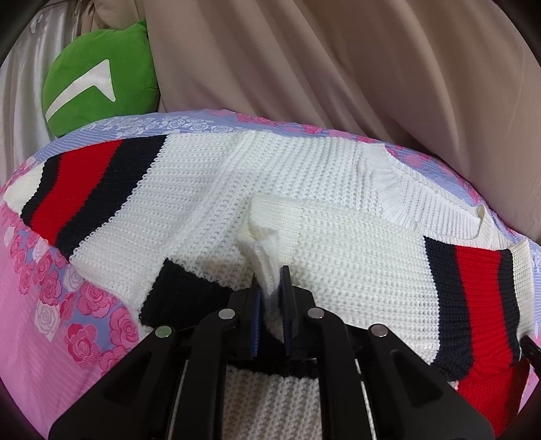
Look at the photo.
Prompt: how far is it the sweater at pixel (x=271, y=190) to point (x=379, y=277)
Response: 10 cm

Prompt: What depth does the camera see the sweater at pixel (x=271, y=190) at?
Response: 16 cm

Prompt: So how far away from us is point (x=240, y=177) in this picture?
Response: 16 cm

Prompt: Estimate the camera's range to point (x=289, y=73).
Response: 26 cm

